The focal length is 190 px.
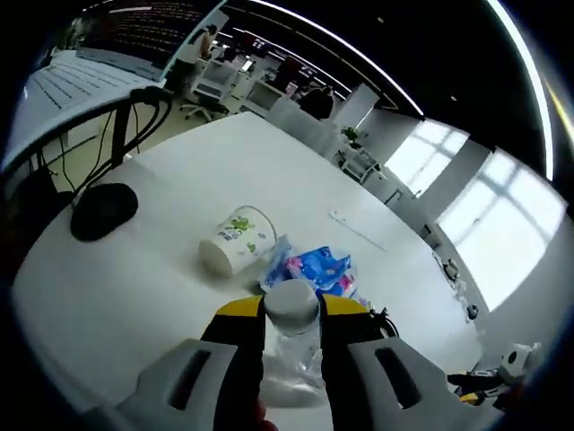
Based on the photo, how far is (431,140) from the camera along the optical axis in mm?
3048

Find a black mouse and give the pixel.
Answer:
(102, 210)

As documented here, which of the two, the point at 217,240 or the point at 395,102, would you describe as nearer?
the point at 217,240

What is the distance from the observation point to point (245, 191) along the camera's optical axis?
370mm

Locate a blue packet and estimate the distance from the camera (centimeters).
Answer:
(316, 269), 27.9 centimeters

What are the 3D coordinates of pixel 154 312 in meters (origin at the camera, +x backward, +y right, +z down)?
(-0.130, -0.135, 0.097)

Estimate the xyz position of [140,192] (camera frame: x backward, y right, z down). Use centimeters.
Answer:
(-20.9, -22.1, -3.1)

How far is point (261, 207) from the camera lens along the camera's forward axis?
36.2cm

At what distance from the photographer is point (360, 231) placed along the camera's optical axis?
0.576 metres

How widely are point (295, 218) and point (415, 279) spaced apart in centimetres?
55.9

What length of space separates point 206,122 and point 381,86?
4787 mm

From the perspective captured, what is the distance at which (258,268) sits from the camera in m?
0.255

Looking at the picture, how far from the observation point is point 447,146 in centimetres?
257.9

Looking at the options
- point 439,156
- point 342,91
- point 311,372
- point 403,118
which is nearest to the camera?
point 311,372

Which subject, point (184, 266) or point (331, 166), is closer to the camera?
point (184, 266)

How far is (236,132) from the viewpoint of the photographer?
0.575m

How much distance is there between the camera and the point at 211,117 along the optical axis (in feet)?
8.066

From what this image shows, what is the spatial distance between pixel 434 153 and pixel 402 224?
305.1 cm

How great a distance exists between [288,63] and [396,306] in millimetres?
3473

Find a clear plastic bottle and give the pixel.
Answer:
(294, 352)

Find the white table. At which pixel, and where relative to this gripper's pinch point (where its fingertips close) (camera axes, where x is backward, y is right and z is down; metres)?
(161, 296), offset (-0.023, -0.132, 0.035)

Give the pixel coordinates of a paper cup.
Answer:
[235,241]
